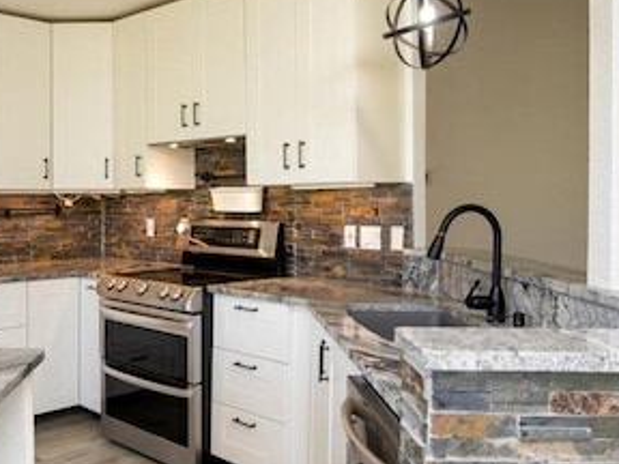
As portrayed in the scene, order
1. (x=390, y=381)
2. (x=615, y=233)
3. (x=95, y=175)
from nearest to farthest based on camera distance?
(x=390, y=381)
(x=615, y=233)
(x=95, y=175)

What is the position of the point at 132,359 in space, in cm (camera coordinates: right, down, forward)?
(-94, 67, 324)

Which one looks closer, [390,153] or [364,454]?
[364,454]

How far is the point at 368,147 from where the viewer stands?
288cm

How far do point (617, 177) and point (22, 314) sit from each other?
2.89 m

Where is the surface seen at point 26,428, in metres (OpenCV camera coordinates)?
(-0.81, 0.56, 1.71)

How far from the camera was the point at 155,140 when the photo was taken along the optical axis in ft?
11.7

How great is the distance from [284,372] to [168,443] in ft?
2.63

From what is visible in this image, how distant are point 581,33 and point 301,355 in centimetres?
308

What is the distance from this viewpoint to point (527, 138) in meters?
4.53

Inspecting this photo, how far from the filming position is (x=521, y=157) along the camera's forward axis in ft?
14.9

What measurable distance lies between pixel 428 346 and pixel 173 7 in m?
2.93

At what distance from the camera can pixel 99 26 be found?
374cm

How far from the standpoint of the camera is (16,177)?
3.56m

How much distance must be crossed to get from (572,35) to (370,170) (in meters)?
2.37

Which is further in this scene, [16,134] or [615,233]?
[16,134]

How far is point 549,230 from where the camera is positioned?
14.9 feet

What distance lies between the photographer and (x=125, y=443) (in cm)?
330

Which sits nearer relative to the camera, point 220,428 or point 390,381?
point 390,381

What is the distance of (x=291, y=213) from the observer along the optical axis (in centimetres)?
347

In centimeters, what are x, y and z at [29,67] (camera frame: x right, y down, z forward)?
(-174, -102, 359)

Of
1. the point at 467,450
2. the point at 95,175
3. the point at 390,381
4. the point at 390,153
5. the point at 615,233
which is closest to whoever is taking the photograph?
the point at 467,450

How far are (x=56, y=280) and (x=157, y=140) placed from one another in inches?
40.0
